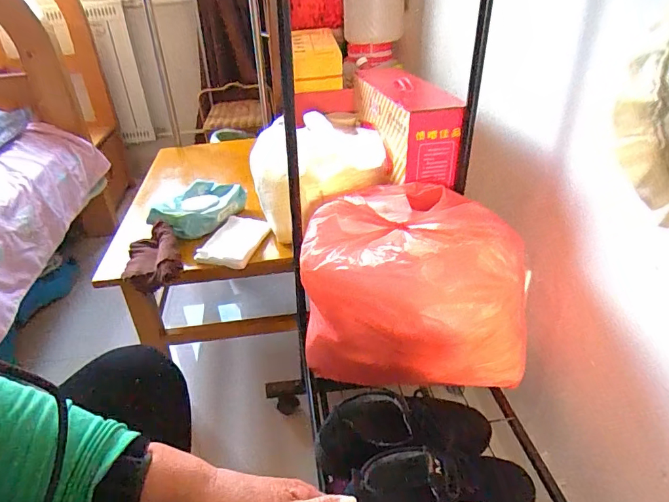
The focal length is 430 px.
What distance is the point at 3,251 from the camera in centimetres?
99.0

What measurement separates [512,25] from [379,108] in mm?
331

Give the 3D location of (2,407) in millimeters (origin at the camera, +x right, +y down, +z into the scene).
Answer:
(-254, 120, 316)

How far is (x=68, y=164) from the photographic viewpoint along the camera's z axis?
135.9cm

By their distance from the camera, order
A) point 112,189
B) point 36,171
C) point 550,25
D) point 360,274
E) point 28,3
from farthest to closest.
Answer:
point 112,189
point 28,3
point 36,171
point 550,25
point 360,274

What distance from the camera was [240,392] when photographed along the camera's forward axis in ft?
3.12

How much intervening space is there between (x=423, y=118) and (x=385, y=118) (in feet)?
0.47

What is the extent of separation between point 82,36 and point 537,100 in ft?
5.92

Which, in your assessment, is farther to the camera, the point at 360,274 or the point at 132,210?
the point at 132,210

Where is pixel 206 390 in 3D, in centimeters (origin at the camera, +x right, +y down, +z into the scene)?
(-28.4, 30.9, 93.6)

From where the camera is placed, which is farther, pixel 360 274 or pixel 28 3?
pixel 28 3

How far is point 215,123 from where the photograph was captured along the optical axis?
5.762 ft

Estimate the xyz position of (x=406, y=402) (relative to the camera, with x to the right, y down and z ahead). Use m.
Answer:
(0.095, 0.200, 0.579)

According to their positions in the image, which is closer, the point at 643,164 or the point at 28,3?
the point at 643,164

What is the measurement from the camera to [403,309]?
580 mm

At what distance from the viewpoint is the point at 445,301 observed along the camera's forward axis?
560 millimetres

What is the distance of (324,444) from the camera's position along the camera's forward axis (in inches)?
22.58

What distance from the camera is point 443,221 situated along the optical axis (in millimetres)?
674

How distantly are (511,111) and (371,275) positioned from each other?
0.78 metres

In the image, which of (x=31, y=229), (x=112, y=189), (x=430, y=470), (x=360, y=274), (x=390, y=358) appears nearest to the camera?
(x=430, y=470)

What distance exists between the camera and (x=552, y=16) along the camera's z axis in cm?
89.7

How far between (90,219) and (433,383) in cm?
139.4

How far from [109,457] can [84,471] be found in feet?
0.06
